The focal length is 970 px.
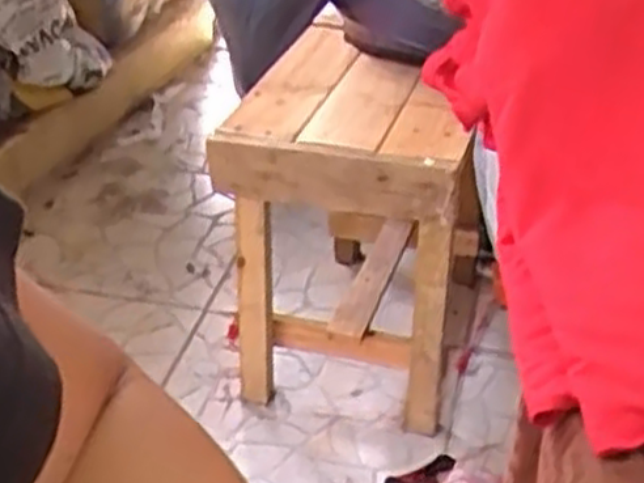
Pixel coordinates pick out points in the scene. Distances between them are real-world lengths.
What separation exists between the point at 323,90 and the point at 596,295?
0.865 meters

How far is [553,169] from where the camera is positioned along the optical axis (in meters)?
0.539

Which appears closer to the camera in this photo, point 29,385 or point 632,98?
point 29,385

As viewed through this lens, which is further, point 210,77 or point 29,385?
point 210,77

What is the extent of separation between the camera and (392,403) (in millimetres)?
1416

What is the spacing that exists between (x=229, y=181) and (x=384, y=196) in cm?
20.2

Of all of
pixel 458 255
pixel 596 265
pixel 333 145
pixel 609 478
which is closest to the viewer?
pixel 609 478

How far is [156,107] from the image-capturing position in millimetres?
2200

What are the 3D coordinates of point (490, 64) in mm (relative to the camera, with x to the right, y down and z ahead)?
(102, -107, 591)

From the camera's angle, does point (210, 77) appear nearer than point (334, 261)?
No

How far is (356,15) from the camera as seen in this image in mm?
1337

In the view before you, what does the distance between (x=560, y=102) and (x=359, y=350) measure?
83.8cm

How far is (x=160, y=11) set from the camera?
2.392 metres

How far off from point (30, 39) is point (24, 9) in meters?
0.053

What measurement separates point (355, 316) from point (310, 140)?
280 millimetres

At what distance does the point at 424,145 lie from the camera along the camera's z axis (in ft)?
3.903

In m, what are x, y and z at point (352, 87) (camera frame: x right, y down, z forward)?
(0.040, -0.202, 1.274)

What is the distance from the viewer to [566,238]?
501mm

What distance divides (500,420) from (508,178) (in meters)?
0.927

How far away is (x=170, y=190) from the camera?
1.873m

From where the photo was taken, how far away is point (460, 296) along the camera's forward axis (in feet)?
5.358

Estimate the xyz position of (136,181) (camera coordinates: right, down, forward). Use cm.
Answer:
(-35.7, -11.6, 188.7)

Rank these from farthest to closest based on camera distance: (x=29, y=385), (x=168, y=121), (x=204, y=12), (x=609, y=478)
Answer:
(x=204, y=12)
(x=168, y=121)
(x=609, y=478)
(x=29, y=385)
